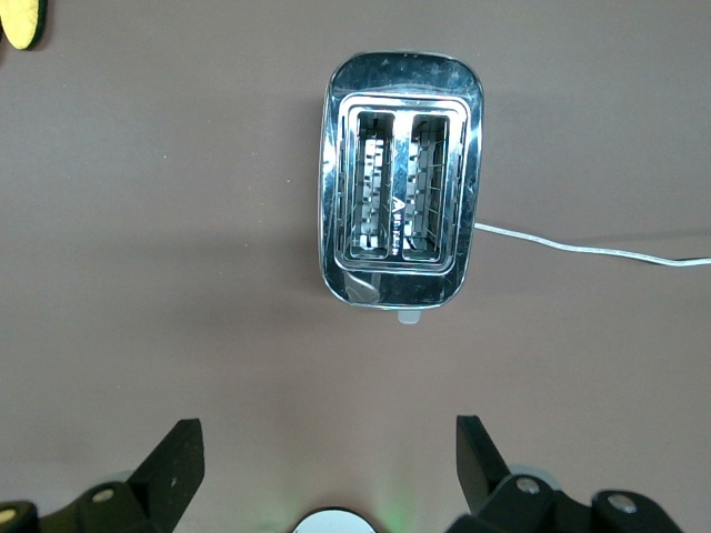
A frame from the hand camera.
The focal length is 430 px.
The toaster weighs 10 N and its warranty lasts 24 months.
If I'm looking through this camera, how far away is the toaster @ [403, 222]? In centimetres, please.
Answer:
42.0
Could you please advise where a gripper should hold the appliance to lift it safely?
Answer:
By its outer sides, once cool and unplugged.
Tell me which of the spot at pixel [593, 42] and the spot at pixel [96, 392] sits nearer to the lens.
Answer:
spot at pixel [593, 42]
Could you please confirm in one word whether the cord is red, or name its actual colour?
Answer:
White
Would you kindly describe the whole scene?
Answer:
A shiny metallic two-slot toaster sits on a plain grey-brown surface, with a pale cord running off to the right. Dark gripper parts reach in from the bottom edge, with a white rounded object between them. Part of a yellow and black item shows in the top left corner.
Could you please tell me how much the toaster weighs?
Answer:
The toaster weighs 10 N.
